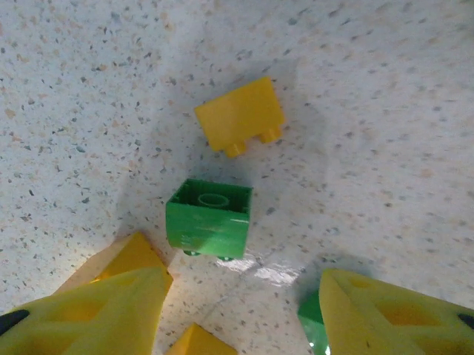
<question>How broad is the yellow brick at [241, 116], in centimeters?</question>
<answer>That'd be about 1.9 cm.</answer>
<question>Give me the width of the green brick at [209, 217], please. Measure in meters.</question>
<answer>I'd estimate 0.031 m.</answer>
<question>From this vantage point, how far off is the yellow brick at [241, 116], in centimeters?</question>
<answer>It's roughly 11.1 cm from the lens.</answer>
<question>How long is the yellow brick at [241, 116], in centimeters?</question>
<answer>Roughly 3.1 cm at its longest.</answer>
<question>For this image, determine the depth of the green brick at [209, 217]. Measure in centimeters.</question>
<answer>Around 10.6 cm.</answer>
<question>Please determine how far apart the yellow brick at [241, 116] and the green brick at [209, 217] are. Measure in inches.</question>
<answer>Approximately 1.6 in.</answer>
